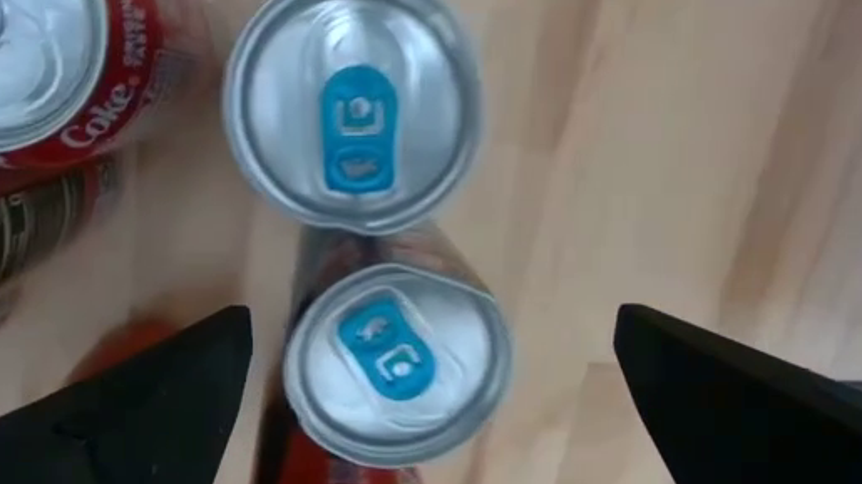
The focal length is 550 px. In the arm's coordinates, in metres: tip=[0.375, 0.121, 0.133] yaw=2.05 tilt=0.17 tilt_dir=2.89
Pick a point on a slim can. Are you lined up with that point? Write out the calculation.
Slim can: at (399, 350)
Going straight down, the gripper lands at: (432, 307)
Error right in the image ~ -0.007 m
Error up in the image ~ -0.009 m
Image right, in the arm's axes = (cos(yaw), sin(yaw)) = (cos(2.05), sin(2.05)) = (-0.461, 0.887)
Image up, in the arm's axes = (-sin(yaw), cos(yaw)) = (-0.887, -0.461)
Move = error right * image right + error up * image up = -0.007 * (-0.461, 0.887) + (-0.009) * (-0.887, -0.461) = (0.011, -0.002) m
Goal = tip + move = (0.375, 0.121) + (0.011, -0.002) = (0.386, 0.119) m
Distance to move = sqrt(0.011**2 + (-0.002)**2) = 0.011 m
Lined up (within 0.02 m)? 0.011 < 0.02, so yes
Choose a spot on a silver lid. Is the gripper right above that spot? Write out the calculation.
Silver lid: at (354, 108)
Going straight down, the gripper lands at: (432, 307)
Error right in the image ~ -0.016 m
Error up in the image ~ 0.042 m
Image right, in the arm's axes = (cos(yaw), sin(yaw)) = (cos(2.05), sin(2.05)) = (-0.461, 0.887)
Image up, in the arm's axes = (-sin(yaw), cos(yaw)) = (-0.887, -0.461)
Move = error right * image right + error up * image up = -0.016 * (-0.461, 0.887) + 0.042 * (-0.887, -0.461) = (-0.030, -0.034) m
Goal = tip + move = (0.375, 0.121) + (-0.030, -0.034) = (0.345, 0.087) m
Distance to move = sqrt((-0.030)**2 + (-0.034)**2) = 0.045 m
Lined up (within 0.02 m)? 0.045 >= 0.02, so no
